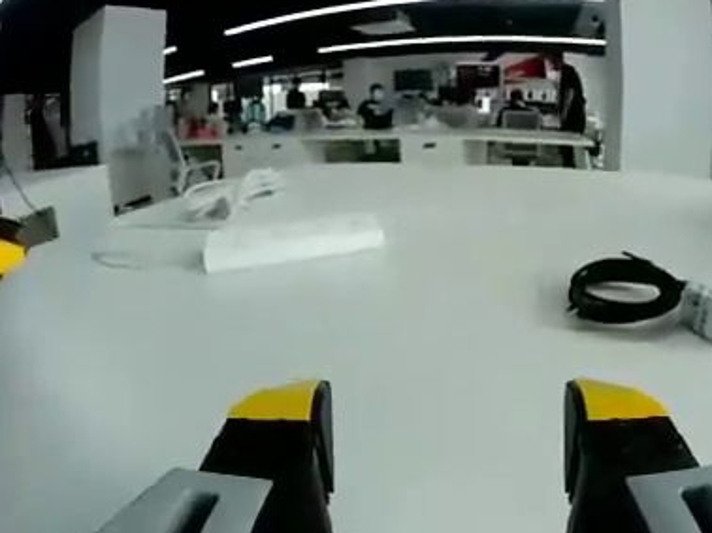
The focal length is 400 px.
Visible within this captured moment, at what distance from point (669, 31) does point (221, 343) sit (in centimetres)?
293.0

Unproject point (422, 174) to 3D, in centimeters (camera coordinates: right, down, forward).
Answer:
(16.6, -23.2, 96.9)

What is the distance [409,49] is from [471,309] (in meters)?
5.02

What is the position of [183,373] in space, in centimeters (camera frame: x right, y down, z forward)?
(-12.6, 7.8, 26.0)

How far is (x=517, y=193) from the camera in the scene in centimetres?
70.5

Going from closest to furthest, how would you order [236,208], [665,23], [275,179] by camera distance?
[236,208] < [275,179] < [665,23]

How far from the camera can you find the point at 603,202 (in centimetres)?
60.6

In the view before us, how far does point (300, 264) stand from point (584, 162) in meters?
2.60

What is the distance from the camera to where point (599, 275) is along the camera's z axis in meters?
0.31

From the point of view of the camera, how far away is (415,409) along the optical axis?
21.8cm

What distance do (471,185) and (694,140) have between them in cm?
234.1

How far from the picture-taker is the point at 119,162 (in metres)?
3.65

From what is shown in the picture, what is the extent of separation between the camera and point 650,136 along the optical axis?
197.6cm

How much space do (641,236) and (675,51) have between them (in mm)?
2464

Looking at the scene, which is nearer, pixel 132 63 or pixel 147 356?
pixel 147 356

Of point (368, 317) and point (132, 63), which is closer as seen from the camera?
point (368, 317)

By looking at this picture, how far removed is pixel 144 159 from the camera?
352.8 centimetres

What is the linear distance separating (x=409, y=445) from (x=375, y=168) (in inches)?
37.74

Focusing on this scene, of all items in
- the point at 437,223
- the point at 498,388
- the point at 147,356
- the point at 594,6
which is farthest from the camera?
the point at 594,6

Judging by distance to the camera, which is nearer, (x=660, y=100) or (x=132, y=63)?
(x=660, y=100)

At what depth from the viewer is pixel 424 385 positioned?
0.24 metres

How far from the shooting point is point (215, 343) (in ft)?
0.98

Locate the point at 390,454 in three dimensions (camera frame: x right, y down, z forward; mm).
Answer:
(13, 97, 188)
